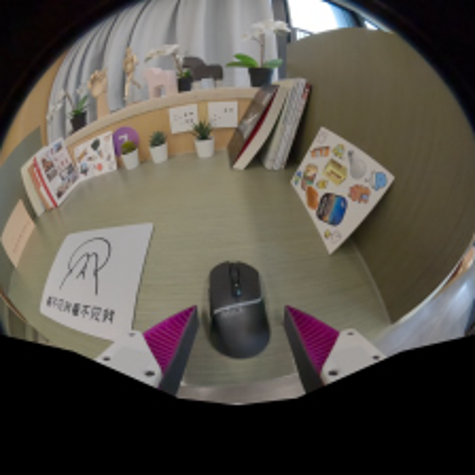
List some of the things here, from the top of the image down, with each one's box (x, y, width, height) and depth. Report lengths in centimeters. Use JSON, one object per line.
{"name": "book", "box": [259, 78, 46, 92], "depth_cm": 41.7}
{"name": "book", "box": [274, 83, 38, 87], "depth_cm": 37.0}
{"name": "book", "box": [229, 85, 62, 85], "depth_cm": 33.5}
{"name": "small potted succulent", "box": [191, 121, 23, 38], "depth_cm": 45.7}
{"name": "book", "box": [291, 127, 103, 127], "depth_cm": 25.3}
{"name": "purple round card", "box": [112, 127, 28, 30], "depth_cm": 44.9}
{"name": "small potted succulent", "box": [148, 131, 20, 32], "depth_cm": 46.0}
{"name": "white paper with drawing", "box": [74, 131, 43, 49], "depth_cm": 46.6}
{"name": "small potted succulent", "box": [121, 140, 19, 30], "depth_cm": 46.9}
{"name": "black computer mouse", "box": [210, 263, 59, 95], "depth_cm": 15.6}

